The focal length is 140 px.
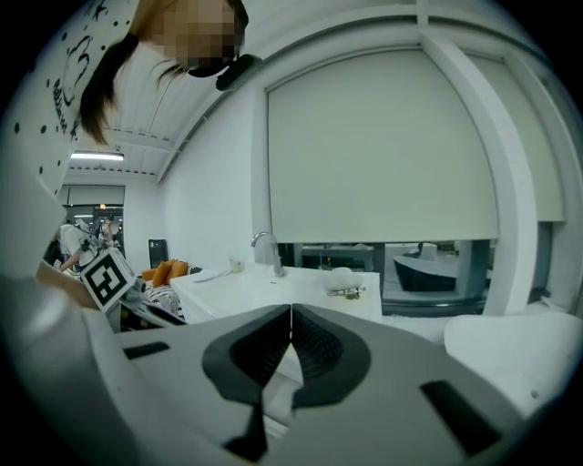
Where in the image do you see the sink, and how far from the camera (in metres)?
(273, 288), 0.654 metres

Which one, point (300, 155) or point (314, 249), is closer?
point (300, 155)

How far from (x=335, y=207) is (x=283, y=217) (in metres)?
0.389

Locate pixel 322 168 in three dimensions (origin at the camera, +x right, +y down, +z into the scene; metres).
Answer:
(0.189, -0.438, 0.847)

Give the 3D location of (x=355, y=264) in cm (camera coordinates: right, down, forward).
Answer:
(62.1, 29.3, 128.9)

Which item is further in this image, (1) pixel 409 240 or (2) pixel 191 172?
(2) pixel 191 172

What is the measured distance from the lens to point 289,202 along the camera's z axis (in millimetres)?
989

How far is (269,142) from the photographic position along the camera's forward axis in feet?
3.453

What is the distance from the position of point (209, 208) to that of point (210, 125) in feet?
3.739

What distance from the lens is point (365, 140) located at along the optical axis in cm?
69.1

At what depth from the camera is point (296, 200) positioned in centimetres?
95.7

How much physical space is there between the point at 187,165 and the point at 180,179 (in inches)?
12.23

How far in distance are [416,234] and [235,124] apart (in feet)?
5.479

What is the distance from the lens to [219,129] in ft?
3.868

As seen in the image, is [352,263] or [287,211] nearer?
[287,211]

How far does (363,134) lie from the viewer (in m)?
0.690

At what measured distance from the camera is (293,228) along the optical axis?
983mm

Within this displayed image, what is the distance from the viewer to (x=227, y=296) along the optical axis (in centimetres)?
54.4
